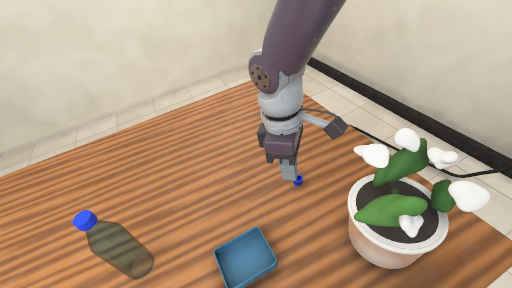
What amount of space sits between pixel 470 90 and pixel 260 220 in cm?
167.2

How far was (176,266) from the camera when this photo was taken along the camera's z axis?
57.2cm

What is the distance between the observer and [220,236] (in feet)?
2.003

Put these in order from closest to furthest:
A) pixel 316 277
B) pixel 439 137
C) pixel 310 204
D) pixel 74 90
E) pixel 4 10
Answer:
pixel 316 277
pixel 310 204
pixel 439 137
pixel 4 10
pixel 74 90

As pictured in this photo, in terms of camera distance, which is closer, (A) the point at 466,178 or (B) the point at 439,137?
(A) the point at 466,178

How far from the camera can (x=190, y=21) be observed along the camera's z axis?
2.413m

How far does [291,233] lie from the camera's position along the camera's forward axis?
0.589 metres

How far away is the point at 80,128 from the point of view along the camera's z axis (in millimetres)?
2491

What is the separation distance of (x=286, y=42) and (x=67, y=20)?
2527mm

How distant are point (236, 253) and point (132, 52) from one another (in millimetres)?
2407

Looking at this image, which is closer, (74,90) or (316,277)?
(316,277)

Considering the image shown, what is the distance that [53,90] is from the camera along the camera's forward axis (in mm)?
2223

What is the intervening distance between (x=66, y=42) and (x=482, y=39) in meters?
3.006

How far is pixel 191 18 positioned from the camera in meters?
2.402

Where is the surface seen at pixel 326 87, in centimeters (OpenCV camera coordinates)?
(69.7, -55.9, 237.1)

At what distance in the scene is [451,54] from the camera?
4.943 ft

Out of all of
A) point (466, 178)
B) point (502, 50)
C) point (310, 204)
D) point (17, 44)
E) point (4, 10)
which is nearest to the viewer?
point (310, 204)

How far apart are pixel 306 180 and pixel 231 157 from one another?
26.3 cm

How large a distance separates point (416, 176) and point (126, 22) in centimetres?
252.4

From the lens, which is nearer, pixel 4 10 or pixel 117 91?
pixel 4 10

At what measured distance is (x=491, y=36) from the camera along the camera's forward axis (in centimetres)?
129.9

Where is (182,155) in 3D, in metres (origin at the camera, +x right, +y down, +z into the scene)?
(-0.262, 0.041, 0.853)

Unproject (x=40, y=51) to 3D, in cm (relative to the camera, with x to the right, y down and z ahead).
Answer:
(-182.2, -78.2, 202.7)
